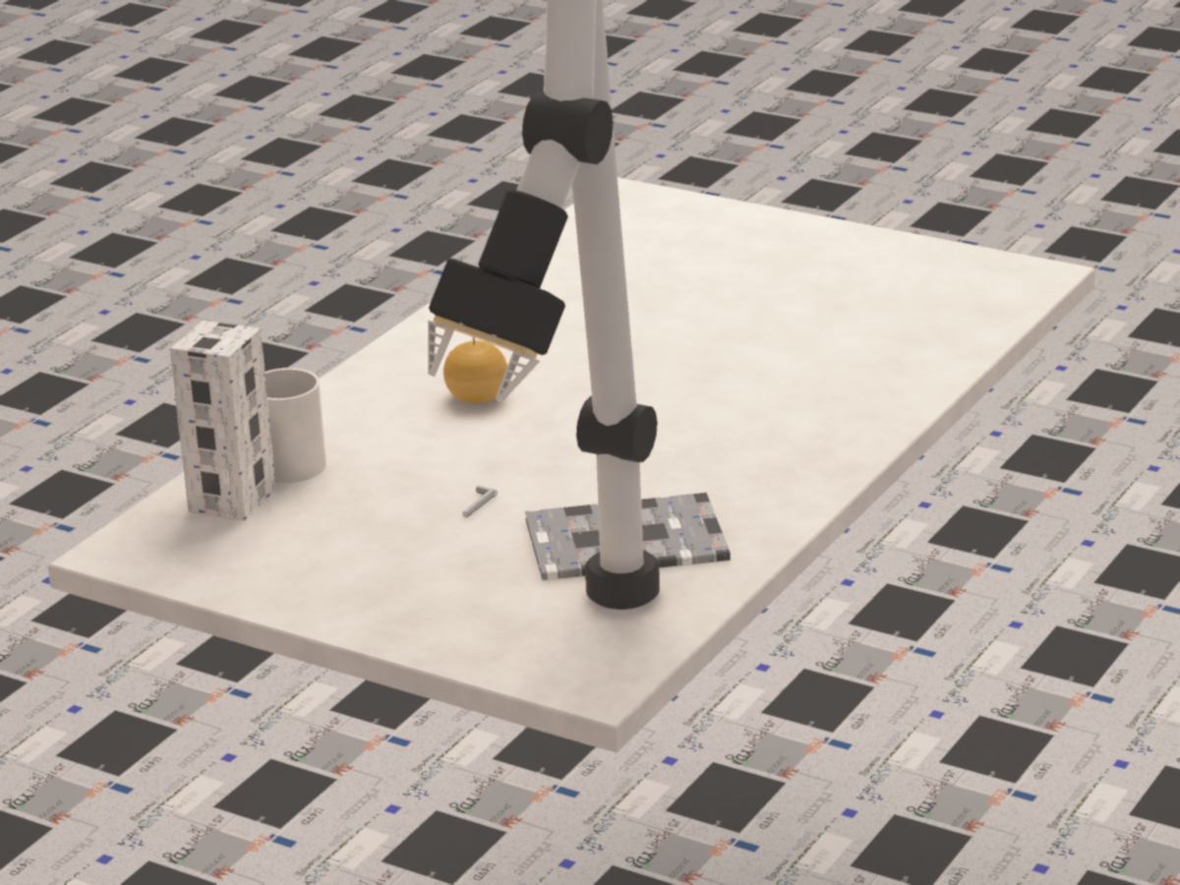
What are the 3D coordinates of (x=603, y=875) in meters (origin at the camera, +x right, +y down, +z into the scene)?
(0.018, 0.602, 4.245)

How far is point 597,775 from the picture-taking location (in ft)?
14.66

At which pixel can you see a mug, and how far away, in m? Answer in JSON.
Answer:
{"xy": [295, 424], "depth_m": 3.297}

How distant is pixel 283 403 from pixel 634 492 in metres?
0.47

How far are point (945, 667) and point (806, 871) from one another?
1.906 ft

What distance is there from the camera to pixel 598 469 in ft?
9.89

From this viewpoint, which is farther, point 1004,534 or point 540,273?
point 1004,534

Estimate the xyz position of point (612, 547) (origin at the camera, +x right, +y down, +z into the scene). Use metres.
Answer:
(0.022, 0.104, 3.041)

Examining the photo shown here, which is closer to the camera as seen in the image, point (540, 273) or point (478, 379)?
point (540, 273)

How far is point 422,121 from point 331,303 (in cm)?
97.2

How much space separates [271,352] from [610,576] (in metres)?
2.83

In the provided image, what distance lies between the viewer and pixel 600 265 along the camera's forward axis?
2.88m

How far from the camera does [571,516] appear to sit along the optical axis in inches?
126.60

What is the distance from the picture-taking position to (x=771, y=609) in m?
4.87

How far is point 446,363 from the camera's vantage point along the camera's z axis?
3.46 metres

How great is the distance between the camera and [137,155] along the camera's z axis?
6716mm

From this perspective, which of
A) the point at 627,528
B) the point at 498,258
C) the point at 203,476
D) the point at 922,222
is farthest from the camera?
the point at 922,222

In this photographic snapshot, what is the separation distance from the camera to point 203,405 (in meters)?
3.21

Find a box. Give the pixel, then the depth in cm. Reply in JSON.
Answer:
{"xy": [223, 420], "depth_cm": 320.3}
